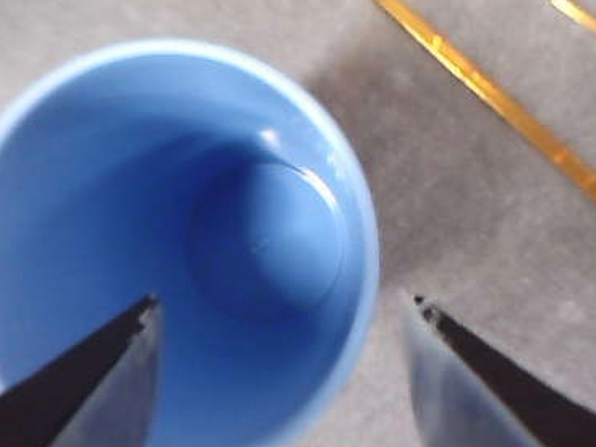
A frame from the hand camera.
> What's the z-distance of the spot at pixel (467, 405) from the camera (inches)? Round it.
4 in.
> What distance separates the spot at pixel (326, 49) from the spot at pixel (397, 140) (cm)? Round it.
4 cm.
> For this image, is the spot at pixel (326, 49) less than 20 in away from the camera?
Yes.
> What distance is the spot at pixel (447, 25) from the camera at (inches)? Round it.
9 in.
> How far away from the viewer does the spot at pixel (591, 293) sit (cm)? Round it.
23 cm.
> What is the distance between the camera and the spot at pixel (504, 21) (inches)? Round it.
9 in.
